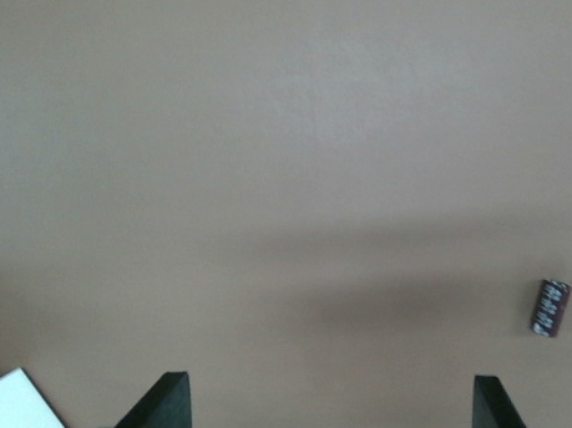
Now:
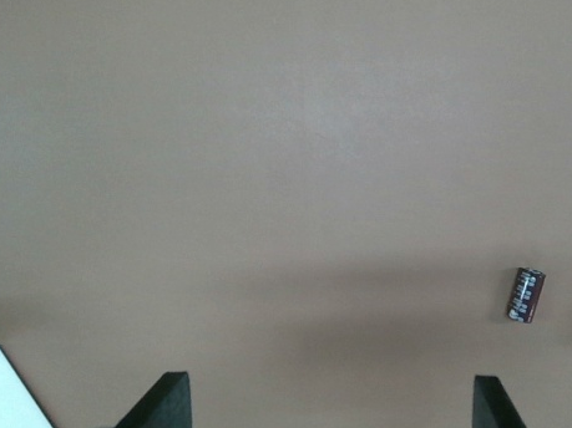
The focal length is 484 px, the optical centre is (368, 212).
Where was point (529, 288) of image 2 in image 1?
[553, 301]
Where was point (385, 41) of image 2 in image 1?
[399, 48]
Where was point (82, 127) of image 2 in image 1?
[91, 148]
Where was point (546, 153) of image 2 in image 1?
[571, 161]
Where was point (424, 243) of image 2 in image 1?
[444, 257]
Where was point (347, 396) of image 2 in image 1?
[368, 412]
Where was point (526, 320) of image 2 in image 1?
[551, 334]
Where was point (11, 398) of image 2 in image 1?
[36, 420]
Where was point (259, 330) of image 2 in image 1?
[278, 348]
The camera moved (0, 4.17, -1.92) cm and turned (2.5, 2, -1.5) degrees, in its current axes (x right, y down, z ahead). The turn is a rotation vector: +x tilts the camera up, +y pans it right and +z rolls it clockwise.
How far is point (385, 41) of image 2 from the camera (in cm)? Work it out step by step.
In image 1: (399, 48)
Lens distortion: small
Corrected for the turn = (399, 48) rotated by (-2.5, -2, 1.5) degrees = (386, 72)
Shift in y = 72 - 41 = 31 px
Pixels from centre = 72 - 212 = -140 px
Depth = (focal length * move down - pixels from centre * move ahead) / shift = (484 * 4.17 - (-140) * (-1.92)) / 31 = (2018.28 - 268.8) / 31 = 1749.48 / 31 = 56.4 cm
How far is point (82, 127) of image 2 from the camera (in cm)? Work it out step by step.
In image 1: (91, 148)
Lens distortion: small
Corrected for the turn = (91, 148) rotated by (-2.5, -2, 1.5) degrees = (71, 161)
Shift in y = 161 - 127 = 34 px
Pixels from centre = 161 - 212 = -51 px
Depth = (focal length * move down - pixels from centre * move ahead) / shift = (484 * 4.17 - (-51) * (-1.92)) / 34 = (2018.28 - 97.92) / 34 = 1920.36 / 34 = 56.5 cm
